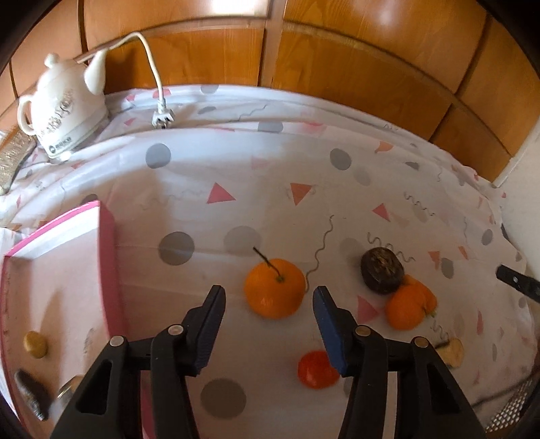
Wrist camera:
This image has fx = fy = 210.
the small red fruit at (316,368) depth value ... 4.2 inches
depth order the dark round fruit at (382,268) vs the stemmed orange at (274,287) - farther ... The dark round fruit
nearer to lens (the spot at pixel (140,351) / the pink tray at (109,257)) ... The spot at pixel (140,351)
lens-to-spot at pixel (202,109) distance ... 10.7 inches
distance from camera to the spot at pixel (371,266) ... 6.3 inches
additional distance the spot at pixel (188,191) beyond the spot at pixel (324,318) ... 3.6 inches
